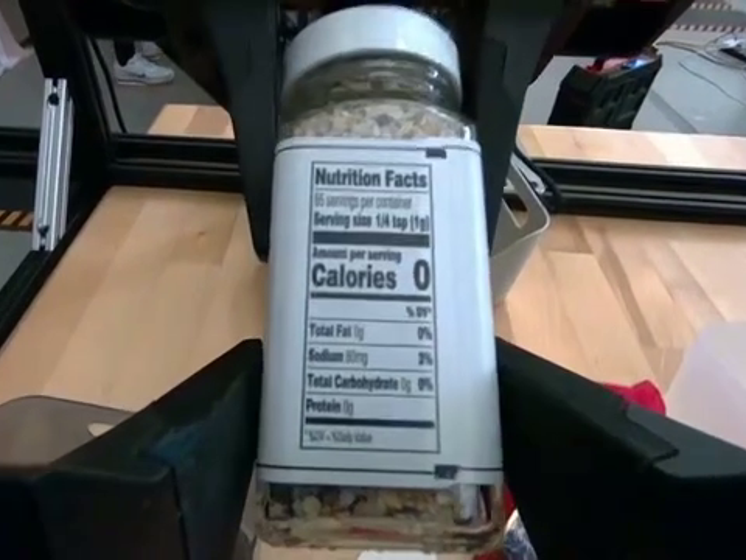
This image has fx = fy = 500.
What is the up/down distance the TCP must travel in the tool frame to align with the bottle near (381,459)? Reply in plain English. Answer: I'd say 0.001 meters down.
